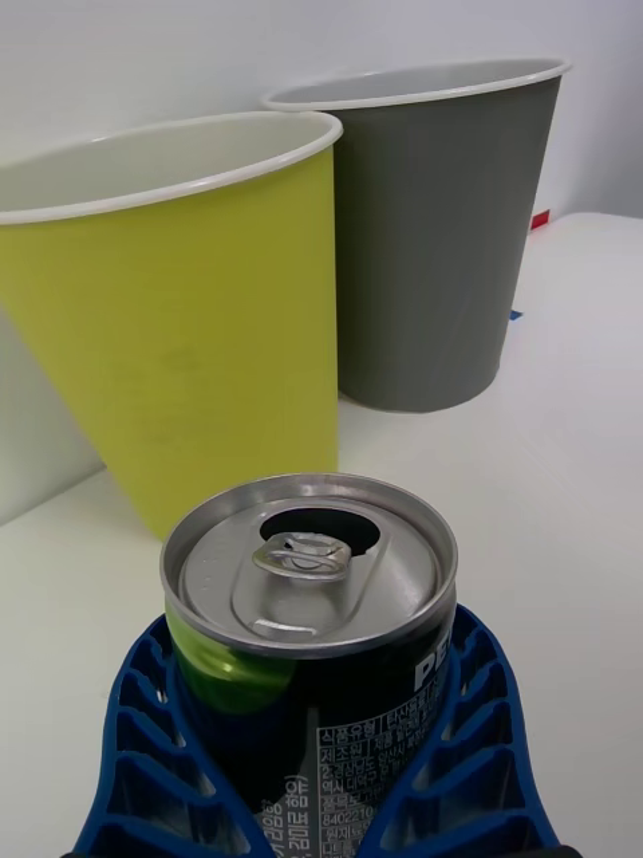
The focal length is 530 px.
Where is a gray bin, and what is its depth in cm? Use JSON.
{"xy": [442, 241], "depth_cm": 35.2}
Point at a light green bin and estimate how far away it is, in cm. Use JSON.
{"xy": [201, 322], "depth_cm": 24.5}
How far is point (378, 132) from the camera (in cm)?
30.8
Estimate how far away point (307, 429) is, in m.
0.33
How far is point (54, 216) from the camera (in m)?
0.20
